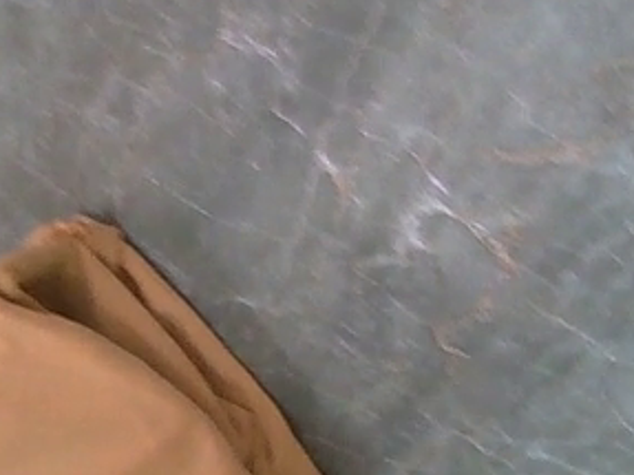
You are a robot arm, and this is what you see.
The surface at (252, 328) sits 26.6 cm from the camera.
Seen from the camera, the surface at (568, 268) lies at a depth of 21.4 cm.
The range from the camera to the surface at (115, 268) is 27.7 cm.
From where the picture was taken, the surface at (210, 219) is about 26.2 cm away.
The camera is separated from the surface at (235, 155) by 25.1 cm.
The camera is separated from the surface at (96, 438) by 27.0 cm.
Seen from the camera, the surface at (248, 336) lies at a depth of 26.8 cm.
